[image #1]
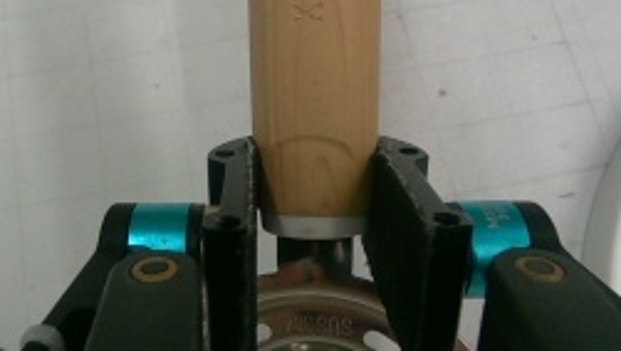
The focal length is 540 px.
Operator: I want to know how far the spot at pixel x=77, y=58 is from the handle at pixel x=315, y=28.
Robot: roughly 3.5 inches
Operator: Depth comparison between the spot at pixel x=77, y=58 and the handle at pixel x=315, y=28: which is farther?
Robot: the spot at pixel x=77, y=58
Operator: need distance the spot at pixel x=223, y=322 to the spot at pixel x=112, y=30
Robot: roughly 4.3 inches
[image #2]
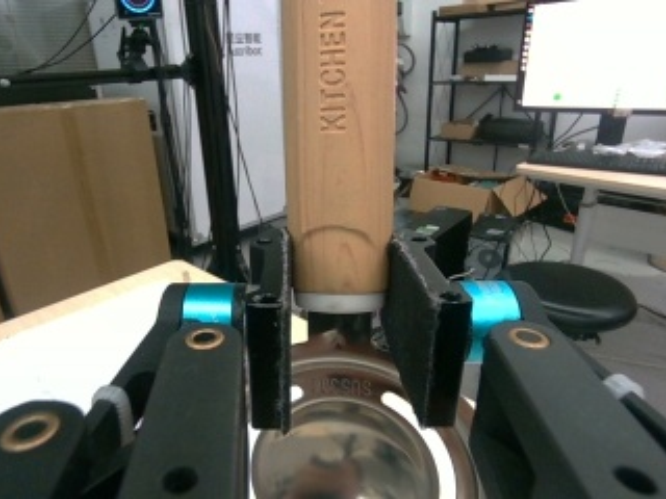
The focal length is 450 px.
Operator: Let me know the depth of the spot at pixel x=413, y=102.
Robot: roughly 118.5 inches
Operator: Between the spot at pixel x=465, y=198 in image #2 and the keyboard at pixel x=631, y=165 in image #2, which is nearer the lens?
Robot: the keyboard at pixel x=631, y=165 in image #2
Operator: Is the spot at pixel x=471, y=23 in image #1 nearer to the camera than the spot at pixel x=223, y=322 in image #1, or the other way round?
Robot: the spot at pixel x=223, y=322 in image #1
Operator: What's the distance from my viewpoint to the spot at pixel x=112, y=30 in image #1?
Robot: roughly 6.0 inches
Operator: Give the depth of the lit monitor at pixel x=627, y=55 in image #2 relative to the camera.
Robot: roughly 54.4 inches
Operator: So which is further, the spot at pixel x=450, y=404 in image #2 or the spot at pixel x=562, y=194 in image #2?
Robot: the spot at pixel x=562, y=194 in image #2
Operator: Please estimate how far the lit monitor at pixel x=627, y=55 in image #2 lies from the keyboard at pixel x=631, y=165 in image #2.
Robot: roughly 13.2 inches
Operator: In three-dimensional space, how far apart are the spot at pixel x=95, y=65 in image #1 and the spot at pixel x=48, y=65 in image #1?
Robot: roughly 0.5 inches
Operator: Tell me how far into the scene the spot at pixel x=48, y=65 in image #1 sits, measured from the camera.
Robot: roughly 5.8 inches
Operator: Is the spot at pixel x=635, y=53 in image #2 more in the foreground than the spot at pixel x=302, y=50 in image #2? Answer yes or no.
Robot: no
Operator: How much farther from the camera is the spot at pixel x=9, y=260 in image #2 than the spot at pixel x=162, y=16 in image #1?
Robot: 59.8 inches
